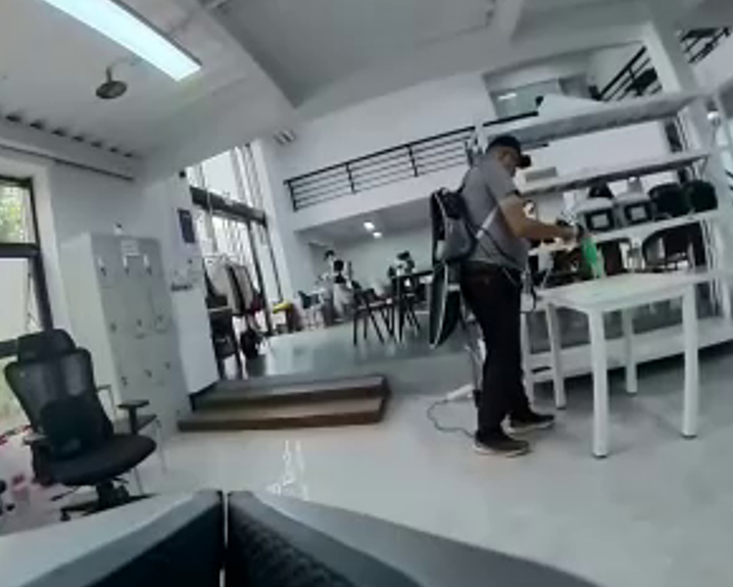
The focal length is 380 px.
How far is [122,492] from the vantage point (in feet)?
5.346

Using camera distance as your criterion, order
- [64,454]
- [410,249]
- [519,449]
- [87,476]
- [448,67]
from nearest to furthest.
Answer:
[87,476]
[64,454]
[519,449]
[448,67]
[410,249]

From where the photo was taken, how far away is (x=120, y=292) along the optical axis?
259.8cm

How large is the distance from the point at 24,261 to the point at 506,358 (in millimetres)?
3699

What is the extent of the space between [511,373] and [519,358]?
0.299 feet

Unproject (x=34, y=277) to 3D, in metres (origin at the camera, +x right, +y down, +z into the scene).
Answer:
(-2.817, -0.181, 2.448)

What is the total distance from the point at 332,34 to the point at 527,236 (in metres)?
2.079

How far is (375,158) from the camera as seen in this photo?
4.834 m

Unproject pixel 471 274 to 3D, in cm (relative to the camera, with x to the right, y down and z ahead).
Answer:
(54.0, -9.7, 205.8)

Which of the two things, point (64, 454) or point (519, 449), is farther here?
point (519, 449)

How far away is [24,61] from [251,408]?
325.5 cm

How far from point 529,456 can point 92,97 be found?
384.3cm

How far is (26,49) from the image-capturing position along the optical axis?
1.497 m

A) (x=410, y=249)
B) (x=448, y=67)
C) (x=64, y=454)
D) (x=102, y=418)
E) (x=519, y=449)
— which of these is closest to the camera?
(x=64, y=454)

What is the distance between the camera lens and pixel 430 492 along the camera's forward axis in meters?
1.840

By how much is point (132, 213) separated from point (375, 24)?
2978 mm

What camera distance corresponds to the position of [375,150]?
4.824 metres

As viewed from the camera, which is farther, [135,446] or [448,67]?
[448,67]

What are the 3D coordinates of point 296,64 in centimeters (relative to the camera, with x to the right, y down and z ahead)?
(-46.9, -192.9, 295.4)

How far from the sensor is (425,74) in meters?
3.273

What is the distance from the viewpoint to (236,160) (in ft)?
15.065

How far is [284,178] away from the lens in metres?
5.078

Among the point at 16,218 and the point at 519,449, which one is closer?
the point at 519,449
